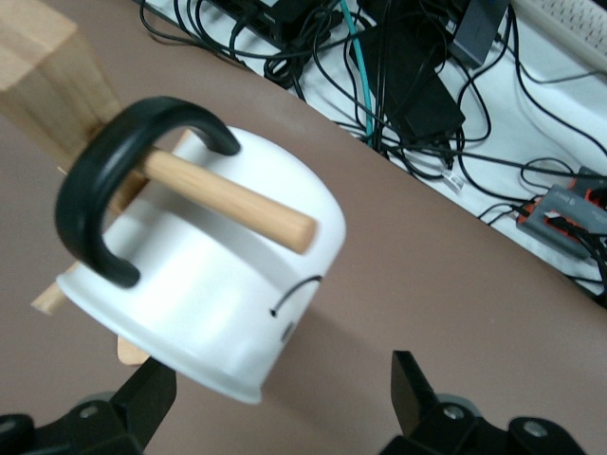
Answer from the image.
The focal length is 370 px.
**Question:** depth from camera for pixel [316, 380]
(A) 119 mm
(B) 216 mm
(C) 391 mm
(D) 708 mm
**Answer:** (C)

**Question:** Which is at a greater distance from the camera, the wooden peg at [232, 199] or pixel [489, 255]?
(A) the wooden peg at [232, 199]
(B) pixel [489, 255]
**Answer:** (B)

**Question:** Let me know the depth of pixel [256, 41].
(A) 515 mm
(B) 886 mm
(C) 1522 mm
(D) 300 mm
**Answer:** (A)

